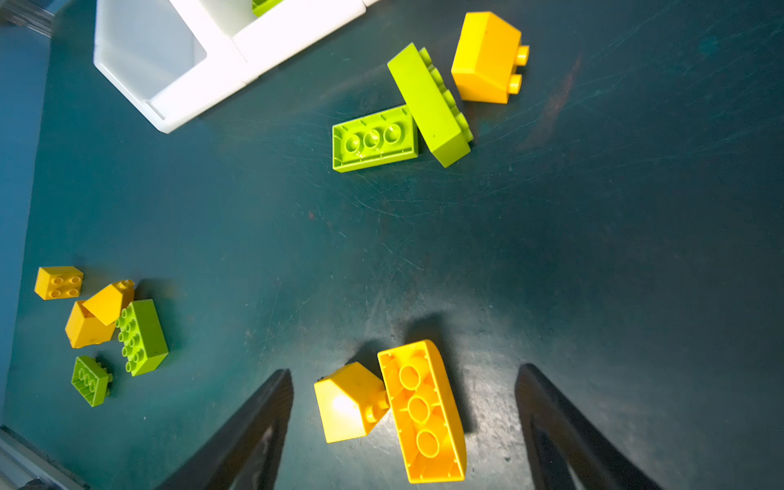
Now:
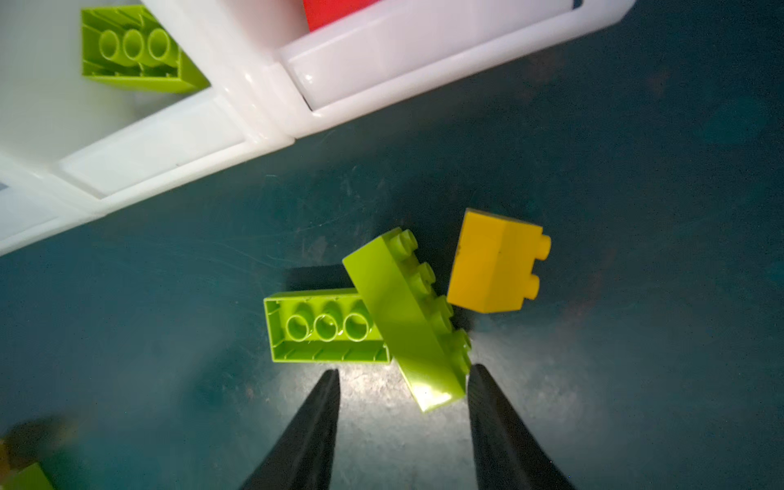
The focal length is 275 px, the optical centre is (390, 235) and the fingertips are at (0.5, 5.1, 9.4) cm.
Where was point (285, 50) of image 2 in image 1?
out of view
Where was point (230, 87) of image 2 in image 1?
out of view
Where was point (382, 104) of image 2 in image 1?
out of view
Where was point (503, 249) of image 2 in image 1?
[488, 30]
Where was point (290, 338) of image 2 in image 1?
[346, 152]
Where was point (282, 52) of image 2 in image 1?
out of view
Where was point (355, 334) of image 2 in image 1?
[391, 139]
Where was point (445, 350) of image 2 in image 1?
[452, 112]
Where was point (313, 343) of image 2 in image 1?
[361, 153]
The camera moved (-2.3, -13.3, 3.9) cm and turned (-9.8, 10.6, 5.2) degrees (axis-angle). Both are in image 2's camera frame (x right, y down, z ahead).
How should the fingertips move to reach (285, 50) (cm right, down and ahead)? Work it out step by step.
Same point in image 1: out of view, so can't triangulate
Depth ~ 9.1 cm
Right of the camera ~ -3.5 cm
Down from the camera ~ -5.7 cm
From the fingertips = (right, down, depth) - fingertips = (-3.5, -5.7, 9.1) - (0.5, 5.1, 9.4) = (-4.0, -10.8, -0.3) cm
Is that point where the fingertips would close? no
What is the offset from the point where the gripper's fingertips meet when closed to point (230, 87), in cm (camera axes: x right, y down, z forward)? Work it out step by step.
Same point in image 1: out of view, so can't triangulate
Depth ~ 9.9 cm
Right of the camera ~ -5.7 cm
Down from the camera ~ -5.0 cm
From the fingertips = (right, down, depth) - fingertips = (-5.7, -5.0, 9.9) - (0.5, 5.1, 9.4) = (-6.2, -10.1, 0.5) cm
Is that point where the fingertips would close? no
